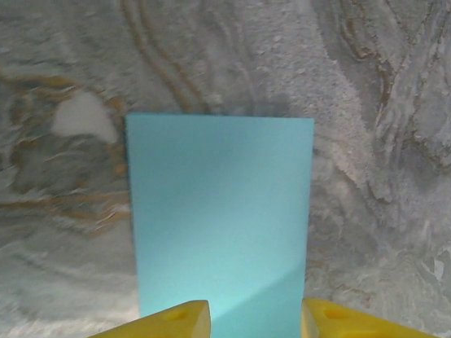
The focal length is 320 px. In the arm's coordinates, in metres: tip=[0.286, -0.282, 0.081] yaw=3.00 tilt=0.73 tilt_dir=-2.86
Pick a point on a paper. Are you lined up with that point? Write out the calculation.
Paper: pixel (221, 183)
Spot straight below the gripper: (161, 255)
Gap right in the image ≈ 0.031 m
Gap up in the image ≈ 0.031 m
Image right, in the arm's axes = (cos(yaw), sin(yaw)) = (cos(3.00), sin(3.00)) = (-0.990, 0.141)
Image up, in the arm's axes = (-sin(yaw), cos(yaw)) = (-0.141, -0.990)
Move = gap right × image right + gap up × image up = 0.031 × (-0.990, 0.141) + 0.031 × (-0.141, -0.990) = (-0.035, -0.026) m
Target = tip + move = (0.286, -0.282) + (-0.035, -0.026) = (0.251, -0.308) m
Distance to move = √((-0.035)² + (-0.026)²) = 0.044 m
Lined up (within 0.02 m)? 0.044 ≥ 0.02, so no
